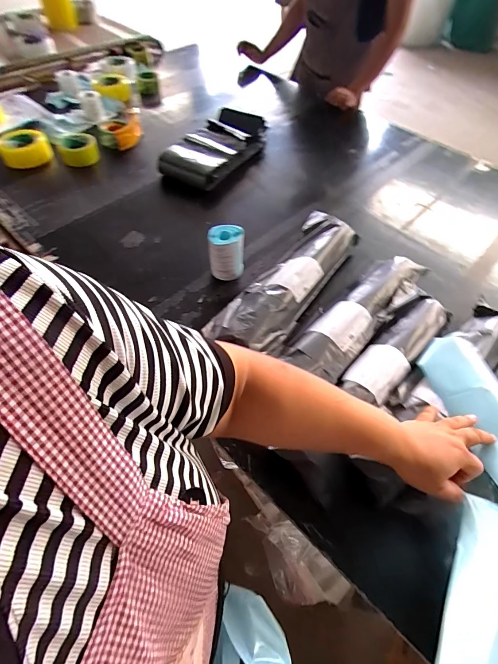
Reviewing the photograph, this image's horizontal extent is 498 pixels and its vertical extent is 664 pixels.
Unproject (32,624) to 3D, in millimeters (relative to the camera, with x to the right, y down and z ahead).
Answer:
(-103, 139, 160)

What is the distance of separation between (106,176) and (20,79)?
1.998ft

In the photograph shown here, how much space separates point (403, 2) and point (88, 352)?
1.69 m

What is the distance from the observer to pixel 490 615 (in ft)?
1.04

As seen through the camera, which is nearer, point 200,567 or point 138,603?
point 138,603

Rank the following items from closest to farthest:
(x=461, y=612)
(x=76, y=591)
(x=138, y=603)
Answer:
1. (x=76, y=591)
2. (x=138, y=603)
3. (x=461, y=612)

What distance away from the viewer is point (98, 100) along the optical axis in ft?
3.49

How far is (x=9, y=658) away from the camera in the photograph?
0.15m

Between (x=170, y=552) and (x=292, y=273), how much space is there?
0.53m

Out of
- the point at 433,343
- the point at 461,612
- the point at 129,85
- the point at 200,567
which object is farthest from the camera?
the point at 129,85

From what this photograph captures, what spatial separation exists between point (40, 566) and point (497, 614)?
1.305 feet

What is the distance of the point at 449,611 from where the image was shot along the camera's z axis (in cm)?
31.0

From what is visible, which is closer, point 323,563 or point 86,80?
point 323,563

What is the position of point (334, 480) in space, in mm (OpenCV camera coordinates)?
(124, 216, 489)

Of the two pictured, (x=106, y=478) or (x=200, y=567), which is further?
(x=200, y=567)

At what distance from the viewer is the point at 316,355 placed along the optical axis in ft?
1.87

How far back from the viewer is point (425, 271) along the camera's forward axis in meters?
0.71

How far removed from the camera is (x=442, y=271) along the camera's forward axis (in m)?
0.78

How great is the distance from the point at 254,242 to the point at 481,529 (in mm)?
673

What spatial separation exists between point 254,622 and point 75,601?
1.213 feet

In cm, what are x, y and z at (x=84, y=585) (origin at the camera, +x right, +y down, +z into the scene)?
(-8.9, 13.7, 18.2)

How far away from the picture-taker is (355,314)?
0.61m

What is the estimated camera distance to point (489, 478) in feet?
1.51
